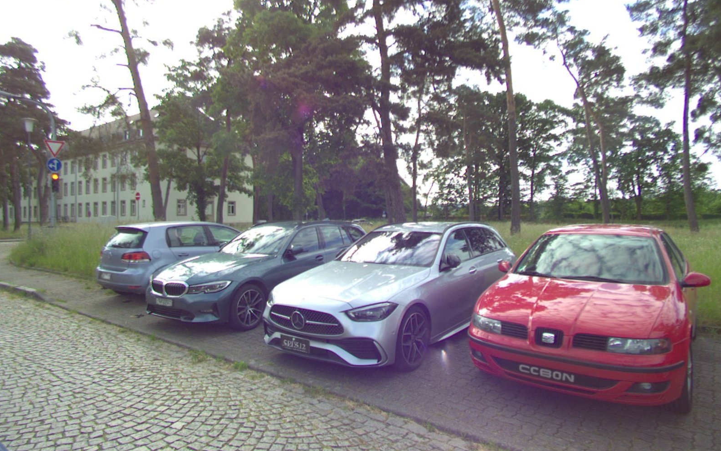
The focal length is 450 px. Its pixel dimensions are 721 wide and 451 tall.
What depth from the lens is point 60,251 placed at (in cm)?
1262

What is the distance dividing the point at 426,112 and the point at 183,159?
26797mm

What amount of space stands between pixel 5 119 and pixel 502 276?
4174 cm

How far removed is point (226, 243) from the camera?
788 centimetres

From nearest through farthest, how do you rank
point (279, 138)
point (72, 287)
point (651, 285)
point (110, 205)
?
1. point (651, 285)
2. point (72, 287)
3. point (279, 138)
4. point (110, 205)

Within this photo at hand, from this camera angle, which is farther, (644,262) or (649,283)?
(644,262)

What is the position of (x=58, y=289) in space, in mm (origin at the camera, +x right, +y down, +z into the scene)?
(-6218, 1283, 9059)

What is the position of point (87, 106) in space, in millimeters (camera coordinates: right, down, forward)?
(-14176, -5981, 22644)

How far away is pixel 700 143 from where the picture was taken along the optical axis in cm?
4459

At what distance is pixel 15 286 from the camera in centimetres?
938

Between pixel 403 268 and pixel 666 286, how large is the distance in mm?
2419

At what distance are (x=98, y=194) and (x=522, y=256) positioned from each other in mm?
74458

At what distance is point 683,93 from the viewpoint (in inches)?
1445

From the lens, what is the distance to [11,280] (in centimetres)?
984

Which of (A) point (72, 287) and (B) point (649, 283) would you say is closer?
(B) point (649, 283)

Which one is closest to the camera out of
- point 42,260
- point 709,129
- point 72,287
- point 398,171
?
point 72,287

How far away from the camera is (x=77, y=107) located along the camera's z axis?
2261 cm

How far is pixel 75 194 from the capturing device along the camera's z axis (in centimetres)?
7184

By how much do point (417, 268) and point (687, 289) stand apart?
2.46 meters

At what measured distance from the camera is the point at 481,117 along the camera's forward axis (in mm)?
51690

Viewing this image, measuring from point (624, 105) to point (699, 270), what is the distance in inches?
2017

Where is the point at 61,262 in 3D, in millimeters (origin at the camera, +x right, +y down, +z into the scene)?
(-7954, 960, 11712)

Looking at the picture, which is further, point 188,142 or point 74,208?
point 74,208
